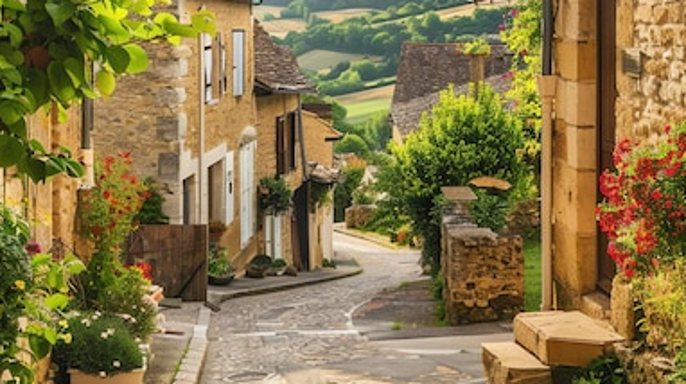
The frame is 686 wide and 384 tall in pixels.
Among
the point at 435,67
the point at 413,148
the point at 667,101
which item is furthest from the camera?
the point at 435,67

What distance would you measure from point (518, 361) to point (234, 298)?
1086cm

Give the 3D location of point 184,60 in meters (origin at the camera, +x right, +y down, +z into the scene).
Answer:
(-2.23, -1.85, 18.33)

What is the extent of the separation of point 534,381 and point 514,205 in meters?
11.6

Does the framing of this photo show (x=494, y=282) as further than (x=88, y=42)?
Yes

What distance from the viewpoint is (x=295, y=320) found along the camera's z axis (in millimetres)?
16401

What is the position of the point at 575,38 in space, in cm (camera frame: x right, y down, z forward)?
(176, -116, 984)

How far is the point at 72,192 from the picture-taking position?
10261 mm

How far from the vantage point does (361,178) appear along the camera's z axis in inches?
1879

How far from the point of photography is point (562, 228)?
33.7 feet

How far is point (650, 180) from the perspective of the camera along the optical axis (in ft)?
21.9

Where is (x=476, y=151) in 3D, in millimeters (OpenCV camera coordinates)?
(1967, -594, 19164)

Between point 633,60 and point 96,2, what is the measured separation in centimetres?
455

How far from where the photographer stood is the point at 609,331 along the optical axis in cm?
892

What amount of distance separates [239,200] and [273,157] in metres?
2.88

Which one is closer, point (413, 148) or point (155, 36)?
point (155, 36)

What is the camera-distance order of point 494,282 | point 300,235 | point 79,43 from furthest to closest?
point 300,235, point 494,282, point 79,43

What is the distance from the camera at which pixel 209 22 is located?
5.26 metres

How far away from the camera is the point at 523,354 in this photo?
9186 mm

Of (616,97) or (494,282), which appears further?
(494,282)

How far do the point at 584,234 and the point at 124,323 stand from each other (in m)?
3.50

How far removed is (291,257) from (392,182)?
8.51 metres

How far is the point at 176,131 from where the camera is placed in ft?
60.1
